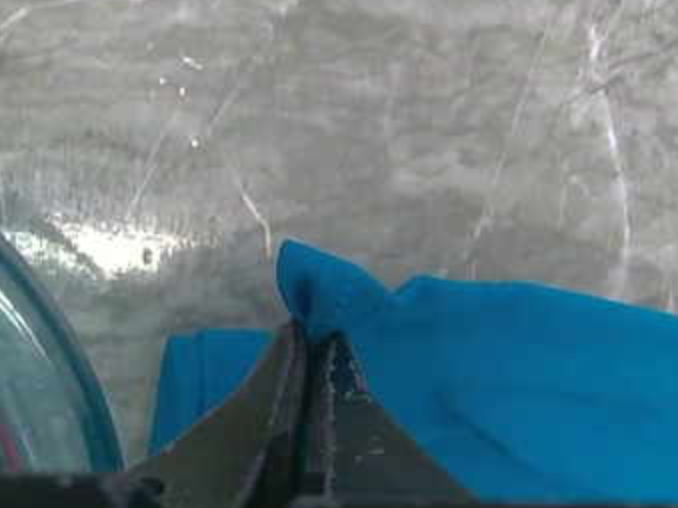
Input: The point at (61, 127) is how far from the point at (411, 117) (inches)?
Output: 3.7 inches
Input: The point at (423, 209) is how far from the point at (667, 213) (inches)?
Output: 3.0 inches
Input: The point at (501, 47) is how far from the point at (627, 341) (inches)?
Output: 3.6 inches
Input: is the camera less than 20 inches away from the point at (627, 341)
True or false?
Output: true
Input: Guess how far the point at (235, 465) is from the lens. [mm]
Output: 83 millimeters
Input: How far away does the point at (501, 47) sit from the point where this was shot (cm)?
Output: 22.7 centimeters
